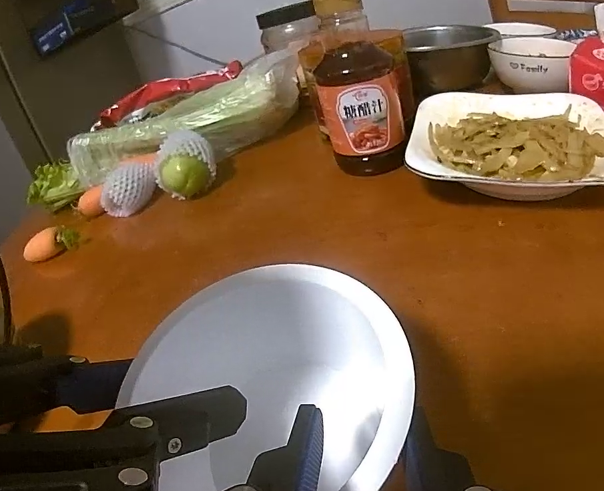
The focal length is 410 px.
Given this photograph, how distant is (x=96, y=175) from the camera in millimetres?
473

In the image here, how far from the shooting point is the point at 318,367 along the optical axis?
163 millimetres

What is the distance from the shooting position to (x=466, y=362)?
0.556 ft

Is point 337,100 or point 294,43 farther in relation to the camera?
point 294,43

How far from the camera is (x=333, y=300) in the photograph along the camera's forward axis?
14.9cm

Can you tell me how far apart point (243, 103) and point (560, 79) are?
319mm

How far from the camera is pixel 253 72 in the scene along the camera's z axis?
40.3 cm

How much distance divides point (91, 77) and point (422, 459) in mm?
1364

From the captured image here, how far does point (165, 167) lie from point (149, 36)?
1.204 m

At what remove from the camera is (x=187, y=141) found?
14.64 inches

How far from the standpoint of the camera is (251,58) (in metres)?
1.318

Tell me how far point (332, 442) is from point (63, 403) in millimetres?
106

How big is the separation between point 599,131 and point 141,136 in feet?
1.438

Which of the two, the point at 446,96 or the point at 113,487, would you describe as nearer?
the point at 113,487

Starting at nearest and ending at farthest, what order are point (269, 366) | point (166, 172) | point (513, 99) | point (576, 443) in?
point (576, 443) < point (269, 366) < point (513, 99) < point (166, 172)

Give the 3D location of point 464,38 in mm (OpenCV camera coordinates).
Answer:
(200, -284, 468)

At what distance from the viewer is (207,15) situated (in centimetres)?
122.3

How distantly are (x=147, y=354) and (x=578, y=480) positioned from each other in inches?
6.88

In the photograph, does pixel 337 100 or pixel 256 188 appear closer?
pixel 337 100

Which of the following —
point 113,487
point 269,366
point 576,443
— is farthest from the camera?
point 269,366

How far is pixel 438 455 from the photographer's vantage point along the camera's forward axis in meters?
0.086

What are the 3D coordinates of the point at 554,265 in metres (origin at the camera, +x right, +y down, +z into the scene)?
(0.138, 0.007, 0.196)

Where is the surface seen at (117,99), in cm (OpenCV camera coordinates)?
(-62.3, -50.1, 122.3)
